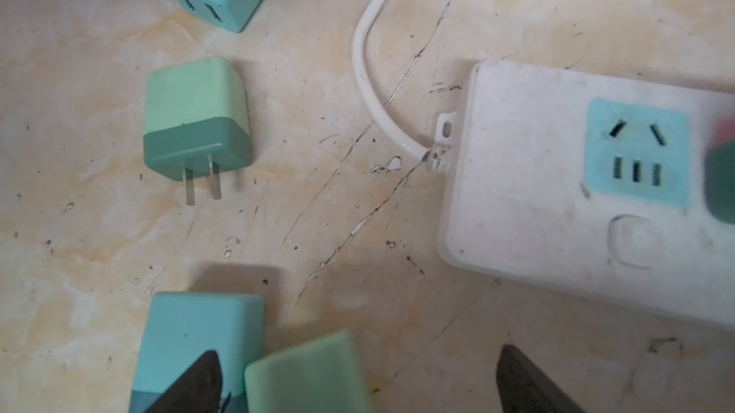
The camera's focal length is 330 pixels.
### If the gripper pulled the white power strip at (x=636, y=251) sideways toward itself, which way would the white power strip slide, right or left, from the camera's view? Format: JSON
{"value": "left"}

### If an outpainting tool extended the scene outward past the white power strip, away from the green plug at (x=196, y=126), which border would grow, right or left? Format: JSON
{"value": "right"}

### Hit the green plug from its left side, as seen in the image: would it move toward the picture's middle? Format: JSON
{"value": "yes"}

### Printing this photo line by line beginning at the top, would the white power strip start printing earlier than the green plug? Format: JSON
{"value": "no"}

